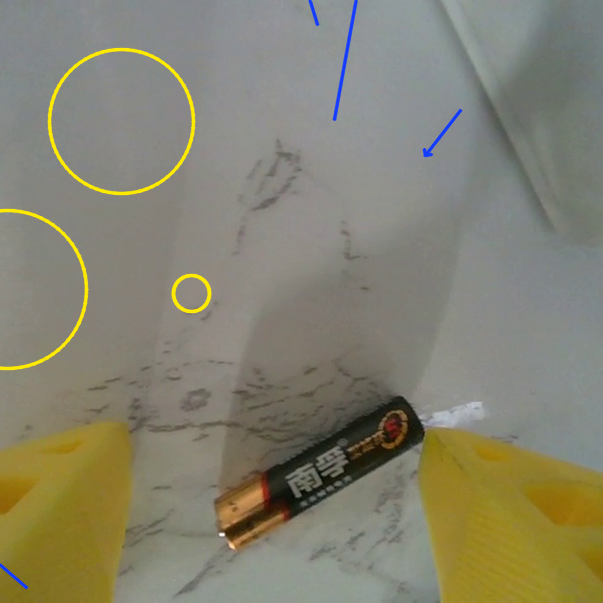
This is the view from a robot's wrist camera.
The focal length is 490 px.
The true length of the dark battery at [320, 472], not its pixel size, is 4 cm.
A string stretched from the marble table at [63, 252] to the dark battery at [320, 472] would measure 6 cm.
